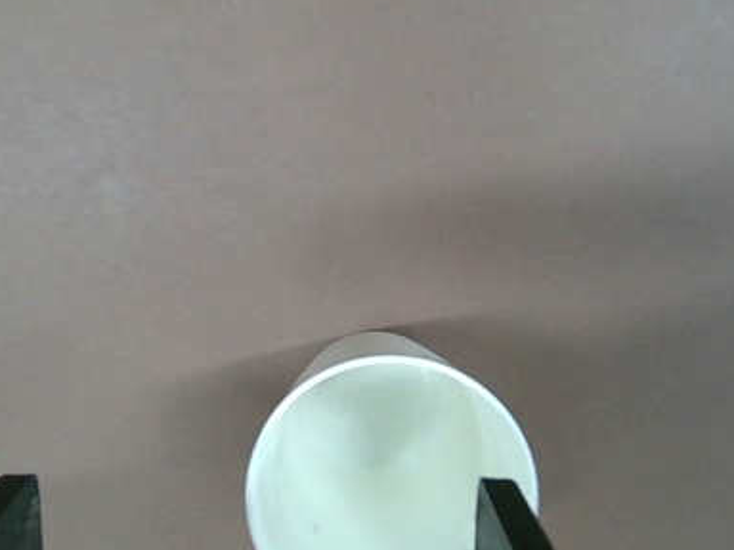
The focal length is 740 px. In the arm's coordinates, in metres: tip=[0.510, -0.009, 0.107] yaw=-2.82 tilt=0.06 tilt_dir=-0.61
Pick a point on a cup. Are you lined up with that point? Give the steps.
Cup: at (377, 449)
Spot straight below the gripper: (269, 469)
Gap right in the picture ≈ 0.032 m
Gap up in the picture ≈ -0.020 m, ignoring height (the point only appears above the landing spot because of the viewpoint)
Picture right, in the arm's axes = (cos(yaw), sin(yaw)) = (cos(-2.82), sin(-2.82)) = (-0.949, -0.316)
Picture up, in the arm's axes = (-sin(yaw), cos(yaw)) = (0.316, -0.949)
Move = gap right * picture right + gap up * picture up = 0.032 * (-0.949, -0.316) + (-0.020) * (0.316, -0.949) = (-0.037, 0.009) m
New position = tip + move = (0.510, -0.009) + (-0.037, 0.009) = (0.473, 0.000) m
Length of the move = sqrt((-0.037)^2 + 0.009^2) = 0.038 m
Lined up (within 0.02 m)? 0.038 >= 0.02, so no
